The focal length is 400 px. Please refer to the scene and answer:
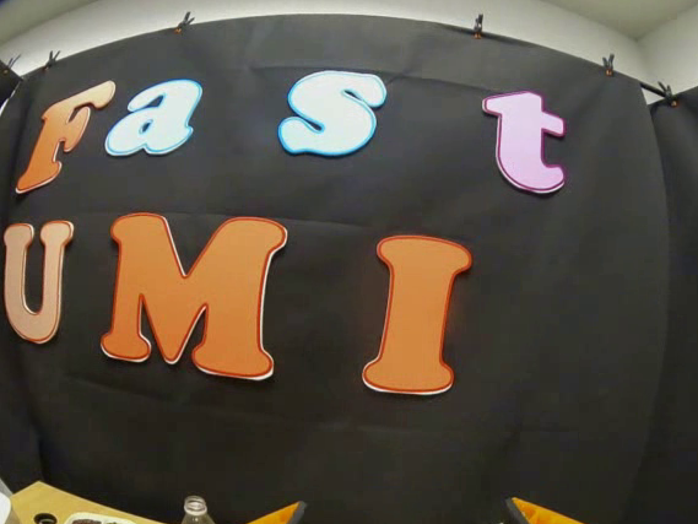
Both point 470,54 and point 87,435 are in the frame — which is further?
point 470,54

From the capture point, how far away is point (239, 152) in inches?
26.16

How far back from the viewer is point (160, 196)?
0.65 m

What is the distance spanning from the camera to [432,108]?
2.272 ft

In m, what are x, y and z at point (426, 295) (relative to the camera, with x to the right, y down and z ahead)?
(0.126, 0.060, 0.628)

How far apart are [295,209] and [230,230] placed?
11.6 centimetres

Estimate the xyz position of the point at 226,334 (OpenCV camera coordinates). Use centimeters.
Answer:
(-20.7, 12.9, 62.2)

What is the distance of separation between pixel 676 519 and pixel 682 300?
524mm

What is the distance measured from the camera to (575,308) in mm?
622

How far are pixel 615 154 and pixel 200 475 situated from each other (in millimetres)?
1129

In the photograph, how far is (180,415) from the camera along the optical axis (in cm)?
60.5

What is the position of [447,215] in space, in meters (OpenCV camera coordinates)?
(0.164, -0.094, 0.652)

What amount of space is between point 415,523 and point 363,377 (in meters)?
0.34

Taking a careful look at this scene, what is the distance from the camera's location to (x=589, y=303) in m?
0.62

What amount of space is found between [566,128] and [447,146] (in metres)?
0.29

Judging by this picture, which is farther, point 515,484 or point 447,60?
point 447,60

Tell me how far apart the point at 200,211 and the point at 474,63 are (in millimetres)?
649

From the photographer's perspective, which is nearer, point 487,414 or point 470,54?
point 487,414

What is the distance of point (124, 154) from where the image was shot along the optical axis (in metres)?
0.65

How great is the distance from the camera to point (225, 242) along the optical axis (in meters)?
0.64

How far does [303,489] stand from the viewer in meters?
0.58
